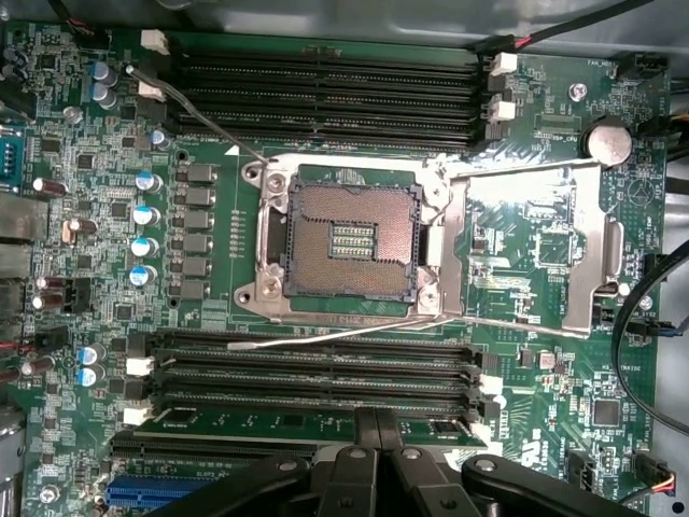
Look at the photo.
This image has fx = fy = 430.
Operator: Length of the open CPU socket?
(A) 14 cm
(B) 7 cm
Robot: (A) 14 cm
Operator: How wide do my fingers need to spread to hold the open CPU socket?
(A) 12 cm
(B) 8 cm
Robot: (B) 8 cm
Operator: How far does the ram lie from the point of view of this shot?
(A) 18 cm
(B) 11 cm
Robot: (A) 18 cm
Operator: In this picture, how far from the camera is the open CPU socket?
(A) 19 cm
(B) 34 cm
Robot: (A) 19 cm
